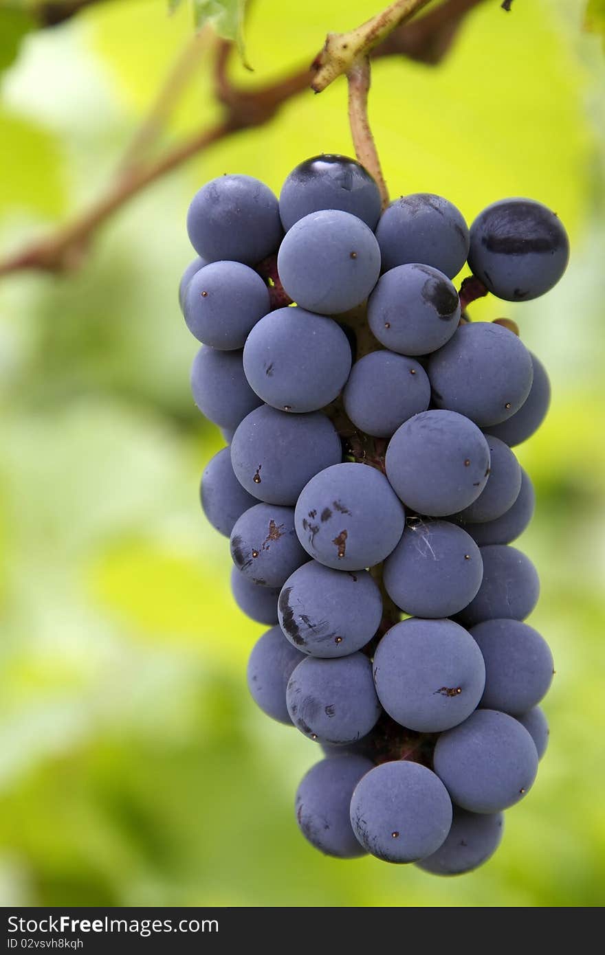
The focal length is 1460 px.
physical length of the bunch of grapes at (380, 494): 11.4 cm.
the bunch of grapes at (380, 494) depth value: 22.4 cm.
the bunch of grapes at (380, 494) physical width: 5.0 cm.
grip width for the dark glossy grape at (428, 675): 1.7 cm.
